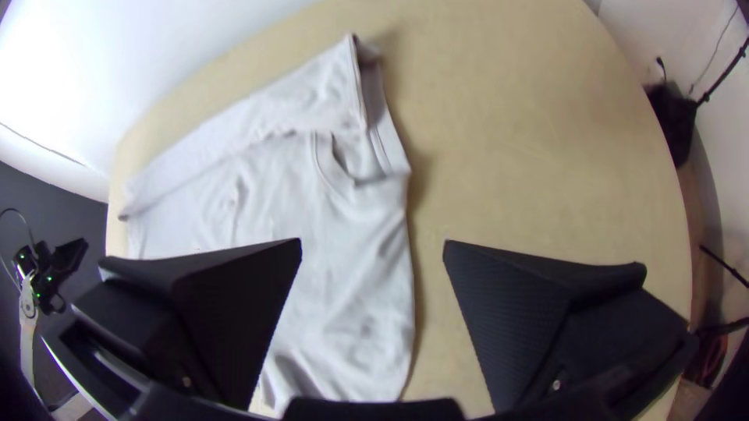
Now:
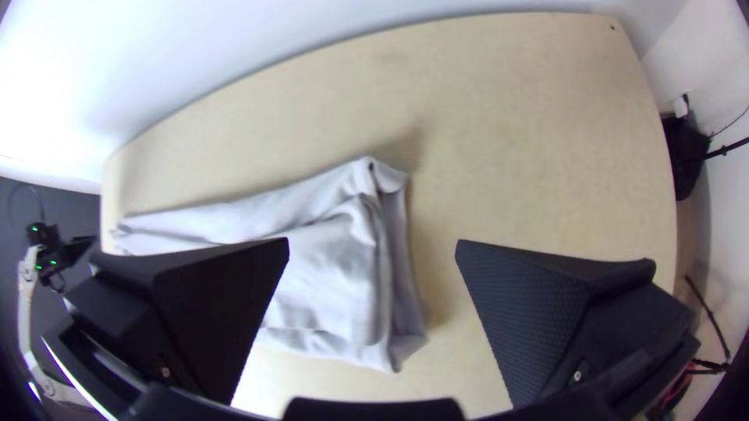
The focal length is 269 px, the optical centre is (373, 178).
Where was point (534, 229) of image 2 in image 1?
[494, 70]
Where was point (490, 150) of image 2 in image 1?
[448, 30]
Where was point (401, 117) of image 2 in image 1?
[383, 25]
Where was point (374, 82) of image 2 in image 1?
[364, 12]
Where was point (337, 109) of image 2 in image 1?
[337, 30]
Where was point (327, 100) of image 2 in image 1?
[330, 27]
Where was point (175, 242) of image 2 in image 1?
[187, 163]
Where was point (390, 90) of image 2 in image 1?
[375, 13]
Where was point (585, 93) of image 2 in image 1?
out of view
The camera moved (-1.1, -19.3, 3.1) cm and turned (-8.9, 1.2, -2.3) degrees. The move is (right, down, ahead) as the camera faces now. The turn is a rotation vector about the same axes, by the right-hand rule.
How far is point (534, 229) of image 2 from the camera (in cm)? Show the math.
Same point in image 1: (494, 70)
Lens distortion: too large to triangulate
Depth by eye: about 20.1 cm
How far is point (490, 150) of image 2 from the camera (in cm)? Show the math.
Same point in image 1: (448, 30)
Lens distortion: too large to triangulate
Depth by eye: about 22.2 cm
